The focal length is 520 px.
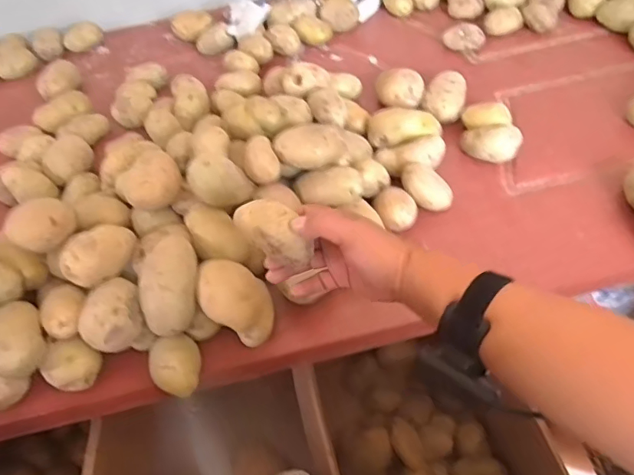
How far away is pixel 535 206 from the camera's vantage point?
673 mm

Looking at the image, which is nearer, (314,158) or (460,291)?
(460,291)

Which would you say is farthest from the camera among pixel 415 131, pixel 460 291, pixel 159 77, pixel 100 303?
pixel 159 77

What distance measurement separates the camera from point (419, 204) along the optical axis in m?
0.66

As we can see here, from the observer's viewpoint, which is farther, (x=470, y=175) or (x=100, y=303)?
(x=470, y=175)

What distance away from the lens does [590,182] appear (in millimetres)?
686

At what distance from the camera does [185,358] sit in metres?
0.55

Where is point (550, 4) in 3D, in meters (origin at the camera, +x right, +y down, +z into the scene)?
(0.400, -0.400, 0.890)

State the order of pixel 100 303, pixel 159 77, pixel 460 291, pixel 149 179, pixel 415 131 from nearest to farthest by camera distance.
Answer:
pixel 460 291 → pixel 100 303 → pixel 149 179 → pixel 415 131 → pixel 159 77

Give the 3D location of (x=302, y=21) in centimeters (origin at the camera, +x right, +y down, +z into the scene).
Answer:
(-2.5, -37.8, 90.8)

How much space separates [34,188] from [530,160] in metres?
0.68

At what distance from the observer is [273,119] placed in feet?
2.13

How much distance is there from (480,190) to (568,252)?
0.456 ft

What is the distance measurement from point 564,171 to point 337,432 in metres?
0.56

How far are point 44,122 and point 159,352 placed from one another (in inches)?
18.35

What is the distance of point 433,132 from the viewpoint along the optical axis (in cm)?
70.8

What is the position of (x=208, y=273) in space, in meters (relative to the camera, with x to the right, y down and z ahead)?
(-0.113, 0.037, 0.544)

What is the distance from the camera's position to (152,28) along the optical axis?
38.78 inches

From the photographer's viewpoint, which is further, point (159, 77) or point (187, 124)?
point (159, 77)

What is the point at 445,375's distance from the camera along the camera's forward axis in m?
0.42

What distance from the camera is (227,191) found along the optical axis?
22.53 inches

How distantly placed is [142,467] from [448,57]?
867 millimetres

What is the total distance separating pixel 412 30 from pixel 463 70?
0.14 metres
